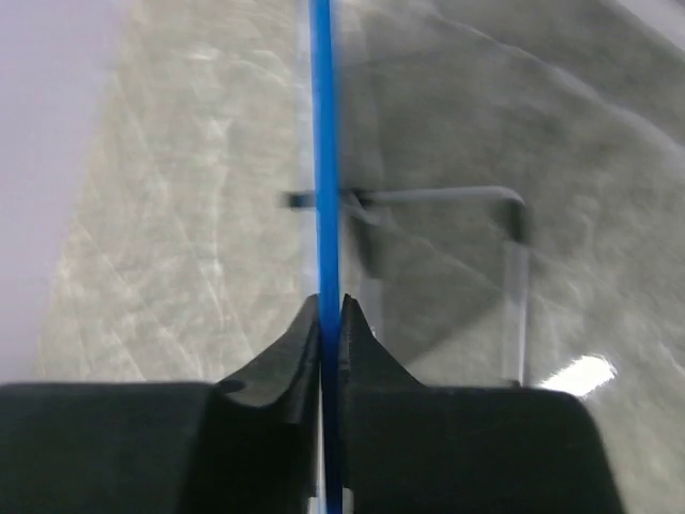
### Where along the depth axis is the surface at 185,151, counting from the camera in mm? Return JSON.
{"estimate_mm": 413}

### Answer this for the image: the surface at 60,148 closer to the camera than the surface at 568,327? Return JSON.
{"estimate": false}

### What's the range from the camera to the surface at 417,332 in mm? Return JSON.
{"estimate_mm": 310}

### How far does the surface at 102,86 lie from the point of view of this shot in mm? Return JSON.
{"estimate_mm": 468}

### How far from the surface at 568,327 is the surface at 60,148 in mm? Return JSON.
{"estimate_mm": 607}

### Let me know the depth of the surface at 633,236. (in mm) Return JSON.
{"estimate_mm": 225}

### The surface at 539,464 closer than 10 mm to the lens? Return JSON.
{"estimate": false}

